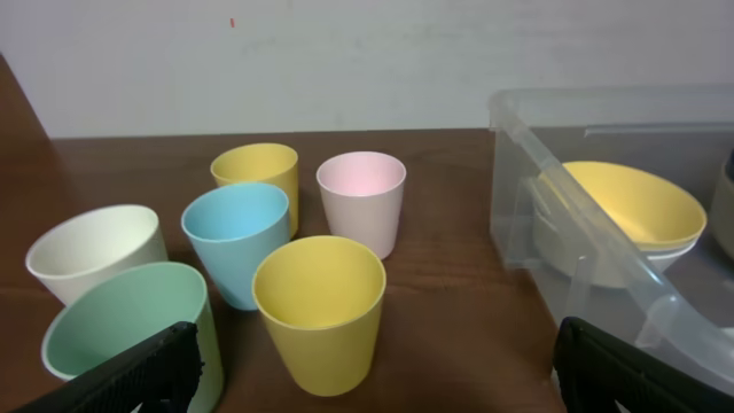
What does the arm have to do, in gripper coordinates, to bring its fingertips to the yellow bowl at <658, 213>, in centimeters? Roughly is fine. right 24, down 7, forward 21
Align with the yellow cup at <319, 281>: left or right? left
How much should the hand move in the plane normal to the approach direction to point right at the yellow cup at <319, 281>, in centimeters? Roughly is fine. left 3, down 9
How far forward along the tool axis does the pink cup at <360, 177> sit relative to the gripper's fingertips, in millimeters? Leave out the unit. 259
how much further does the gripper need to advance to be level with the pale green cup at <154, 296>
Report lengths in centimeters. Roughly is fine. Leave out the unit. 11
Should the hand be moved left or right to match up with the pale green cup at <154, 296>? left
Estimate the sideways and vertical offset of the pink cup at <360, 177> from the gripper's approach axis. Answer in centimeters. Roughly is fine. left 1, down 6
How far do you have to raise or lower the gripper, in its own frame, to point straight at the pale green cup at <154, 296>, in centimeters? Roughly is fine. down 8
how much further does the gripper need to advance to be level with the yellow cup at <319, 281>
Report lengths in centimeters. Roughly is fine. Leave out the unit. 14
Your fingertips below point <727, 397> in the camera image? no
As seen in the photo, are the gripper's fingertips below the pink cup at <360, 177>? yes
